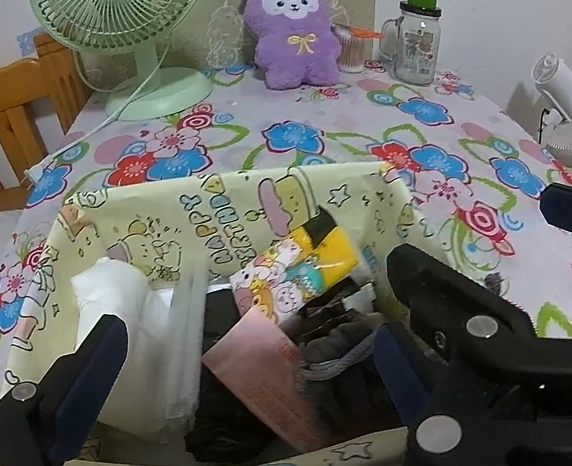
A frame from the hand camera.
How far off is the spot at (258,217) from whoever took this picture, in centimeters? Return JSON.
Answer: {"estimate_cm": 20.8}
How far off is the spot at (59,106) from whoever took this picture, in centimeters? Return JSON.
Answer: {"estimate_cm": 52.4}
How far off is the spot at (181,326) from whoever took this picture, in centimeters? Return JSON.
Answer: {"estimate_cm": 17.2}
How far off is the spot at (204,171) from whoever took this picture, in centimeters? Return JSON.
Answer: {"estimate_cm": 36.3}
